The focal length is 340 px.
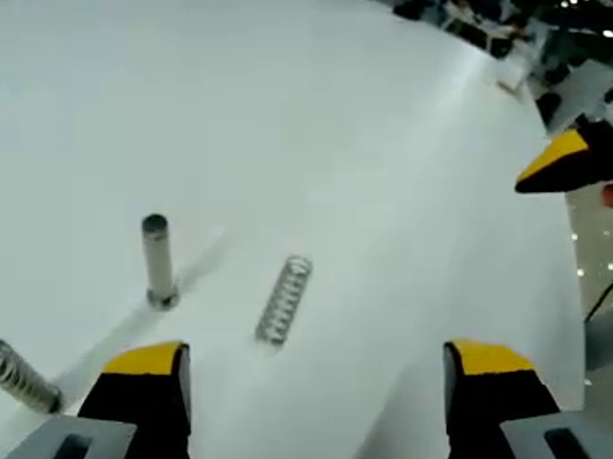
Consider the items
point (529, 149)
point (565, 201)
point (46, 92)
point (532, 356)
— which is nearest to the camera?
point (532, 356)

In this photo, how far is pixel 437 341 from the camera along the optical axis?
0.628 feet

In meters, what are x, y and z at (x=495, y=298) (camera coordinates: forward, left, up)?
(0.228, -0.141, -0.056)

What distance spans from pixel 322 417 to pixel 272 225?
0.123 metres

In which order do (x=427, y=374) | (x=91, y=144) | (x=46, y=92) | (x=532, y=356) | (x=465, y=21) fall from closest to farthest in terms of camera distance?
(x=427, y=374) < (x=532, y=356) < (x=91, y=144) < (x=46, y=92) < (x=465, y=21)

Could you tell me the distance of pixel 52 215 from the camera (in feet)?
0.563

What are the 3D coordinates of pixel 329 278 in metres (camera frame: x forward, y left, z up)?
(0.205, -0.013, -0.030)

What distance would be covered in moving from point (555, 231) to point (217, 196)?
1.188 ft

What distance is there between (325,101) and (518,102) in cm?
65.6

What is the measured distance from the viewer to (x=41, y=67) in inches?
10.74

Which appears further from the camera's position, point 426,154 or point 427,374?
point 426,154

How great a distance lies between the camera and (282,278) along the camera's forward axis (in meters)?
0.186

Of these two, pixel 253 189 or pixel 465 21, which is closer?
pixel 253 189

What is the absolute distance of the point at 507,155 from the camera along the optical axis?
426 mm

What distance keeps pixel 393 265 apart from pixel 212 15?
55.3 centimetres

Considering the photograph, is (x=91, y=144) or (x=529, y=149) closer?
(x=91, y=144)

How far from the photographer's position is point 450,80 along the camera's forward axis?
0.620 meters

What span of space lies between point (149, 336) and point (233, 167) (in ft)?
0.469

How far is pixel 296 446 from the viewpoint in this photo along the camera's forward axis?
0.438 ft

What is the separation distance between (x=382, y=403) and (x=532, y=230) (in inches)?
10.47

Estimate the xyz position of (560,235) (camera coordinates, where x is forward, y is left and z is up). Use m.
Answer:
(0.319, -0.293, -0.017)

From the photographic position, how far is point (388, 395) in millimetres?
162

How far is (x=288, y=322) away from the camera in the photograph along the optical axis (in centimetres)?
17.5
